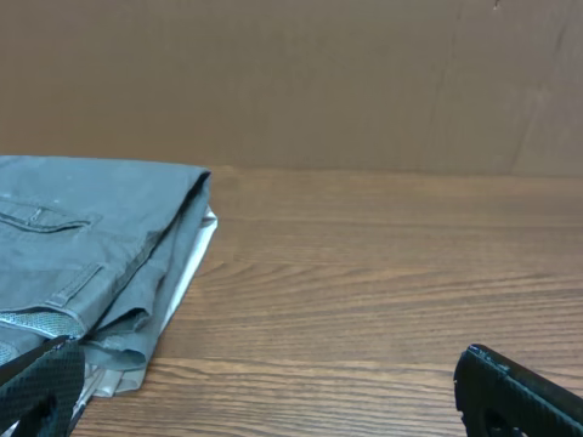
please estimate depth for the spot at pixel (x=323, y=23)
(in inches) 19.9 in.
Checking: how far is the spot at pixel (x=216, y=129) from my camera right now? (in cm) It's roughly 57.8 cm from the lens.
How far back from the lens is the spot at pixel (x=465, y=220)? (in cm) 49.9 cm or so.
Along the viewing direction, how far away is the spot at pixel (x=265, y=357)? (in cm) Its depth is about 30.0 cm.
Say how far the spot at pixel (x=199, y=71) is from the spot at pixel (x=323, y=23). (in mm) It comes to 175 mm.
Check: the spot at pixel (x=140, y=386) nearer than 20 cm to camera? no
